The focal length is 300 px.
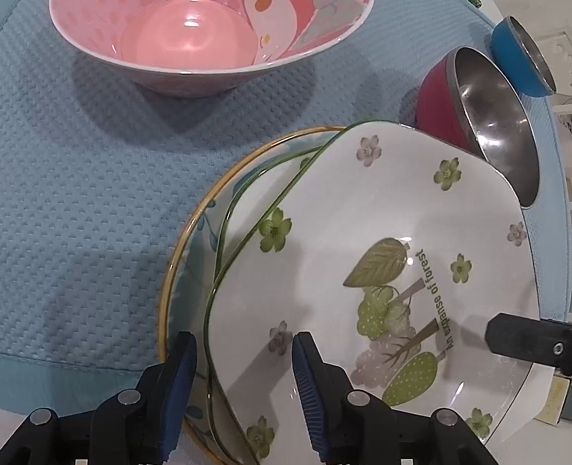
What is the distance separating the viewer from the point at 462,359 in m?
0.142

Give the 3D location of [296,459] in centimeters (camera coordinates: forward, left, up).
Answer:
(10.3, -0.8, -9.6)

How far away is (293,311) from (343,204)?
48mm

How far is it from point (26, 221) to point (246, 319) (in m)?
0.122

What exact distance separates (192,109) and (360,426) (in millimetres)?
158

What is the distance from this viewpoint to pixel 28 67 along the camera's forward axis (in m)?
0.112

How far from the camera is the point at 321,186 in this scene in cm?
11.8

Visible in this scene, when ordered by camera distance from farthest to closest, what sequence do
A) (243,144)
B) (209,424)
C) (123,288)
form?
(243,144), (123,288), (209,424)

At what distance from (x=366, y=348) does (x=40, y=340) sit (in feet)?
0.540

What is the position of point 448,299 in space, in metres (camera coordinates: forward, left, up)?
(0.146, -0.090, -0.034)

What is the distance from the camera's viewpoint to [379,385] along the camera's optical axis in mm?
131

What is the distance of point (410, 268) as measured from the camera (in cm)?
14.4

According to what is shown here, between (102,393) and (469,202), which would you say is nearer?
(102,393)

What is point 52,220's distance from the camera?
117 mm

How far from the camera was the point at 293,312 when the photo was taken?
0.395 ft

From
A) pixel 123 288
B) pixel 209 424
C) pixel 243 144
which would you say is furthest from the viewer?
pixel 243 144

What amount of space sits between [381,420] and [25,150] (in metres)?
0.193

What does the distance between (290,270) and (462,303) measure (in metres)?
0.104

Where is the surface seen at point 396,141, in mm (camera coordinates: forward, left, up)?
(123, -49, 40)

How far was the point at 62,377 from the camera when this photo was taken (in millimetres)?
111

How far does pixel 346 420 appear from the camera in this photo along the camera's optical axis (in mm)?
69

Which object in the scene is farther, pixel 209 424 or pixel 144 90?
pixel 144 90
